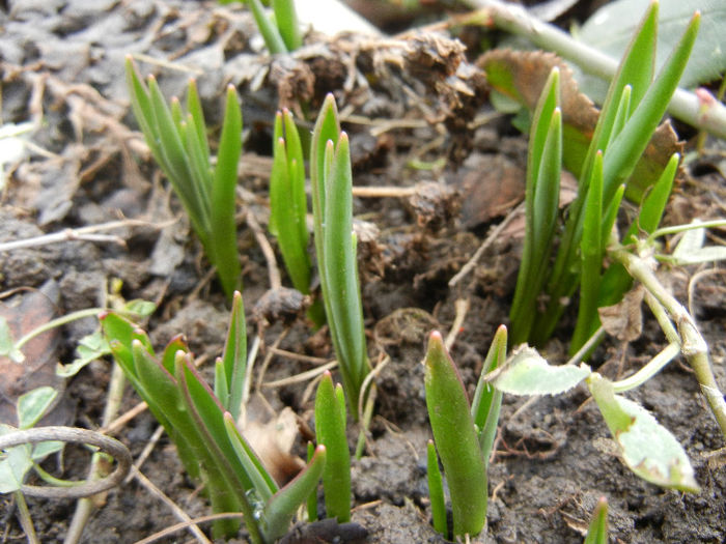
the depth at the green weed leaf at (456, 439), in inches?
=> About 6.6 in.
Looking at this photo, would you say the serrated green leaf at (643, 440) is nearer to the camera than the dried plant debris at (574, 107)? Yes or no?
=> Yes.
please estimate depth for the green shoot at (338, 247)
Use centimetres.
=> About 18.8 cm.
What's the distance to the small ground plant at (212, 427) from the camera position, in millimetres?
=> About 178 mm.
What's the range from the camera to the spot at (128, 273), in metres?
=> About 0.251 m.
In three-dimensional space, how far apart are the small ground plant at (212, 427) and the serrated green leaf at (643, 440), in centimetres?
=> About 7.9 cm.
